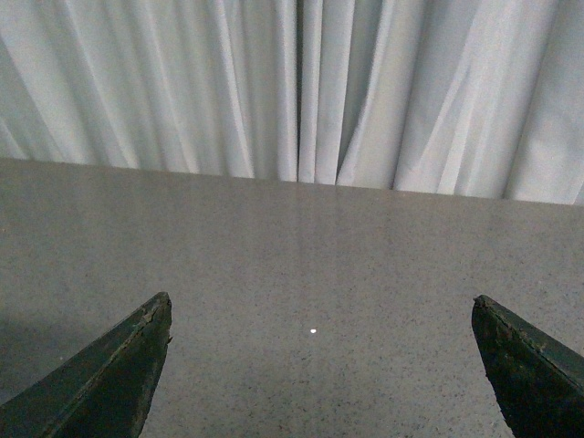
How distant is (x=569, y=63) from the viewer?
0.483 metres

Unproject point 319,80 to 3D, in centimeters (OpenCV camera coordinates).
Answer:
(4.4, -22.6, 57.3)

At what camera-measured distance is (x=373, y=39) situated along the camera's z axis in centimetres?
52.5

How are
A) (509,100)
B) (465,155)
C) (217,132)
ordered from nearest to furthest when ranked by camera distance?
(509,100)
(465,155)
(217,132)

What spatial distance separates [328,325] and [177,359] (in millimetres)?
159

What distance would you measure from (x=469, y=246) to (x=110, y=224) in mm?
547

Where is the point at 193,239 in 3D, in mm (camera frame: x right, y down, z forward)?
(-146, 24, 541)

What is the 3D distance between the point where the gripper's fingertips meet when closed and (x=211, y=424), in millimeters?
260

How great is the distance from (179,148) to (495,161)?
582 mm

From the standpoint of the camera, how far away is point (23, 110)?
29.87 inches

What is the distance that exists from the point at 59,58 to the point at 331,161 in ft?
1.832

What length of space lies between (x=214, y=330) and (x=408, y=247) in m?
0.286

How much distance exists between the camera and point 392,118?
60.4cm

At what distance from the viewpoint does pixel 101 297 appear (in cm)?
43.8

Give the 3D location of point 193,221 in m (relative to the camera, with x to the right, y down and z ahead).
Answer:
(-0.158, -0.003, 0.585)

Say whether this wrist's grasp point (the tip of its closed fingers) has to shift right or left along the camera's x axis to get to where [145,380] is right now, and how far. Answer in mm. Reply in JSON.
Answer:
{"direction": "left", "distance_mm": 42}

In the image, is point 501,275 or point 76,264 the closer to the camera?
point 501,275

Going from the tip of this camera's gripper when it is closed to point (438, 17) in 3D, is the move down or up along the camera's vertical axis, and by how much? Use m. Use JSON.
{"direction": "up", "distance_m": 0.299}

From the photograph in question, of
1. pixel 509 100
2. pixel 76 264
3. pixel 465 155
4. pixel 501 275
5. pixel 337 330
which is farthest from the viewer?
pixel 465 155

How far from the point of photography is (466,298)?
422 mm

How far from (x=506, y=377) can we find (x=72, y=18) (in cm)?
77.8

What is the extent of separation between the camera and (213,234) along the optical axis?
1.804 feet

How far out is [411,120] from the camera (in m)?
0.579

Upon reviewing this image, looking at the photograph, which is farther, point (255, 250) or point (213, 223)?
point (213, 223)

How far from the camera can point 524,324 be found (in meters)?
0.084

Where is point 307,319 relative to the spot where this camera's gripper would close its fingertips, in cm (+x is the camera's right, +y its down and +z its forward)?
(0.9, 8.4, 30.1)

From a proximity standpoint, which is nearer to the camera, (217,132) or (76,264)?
(76,264)
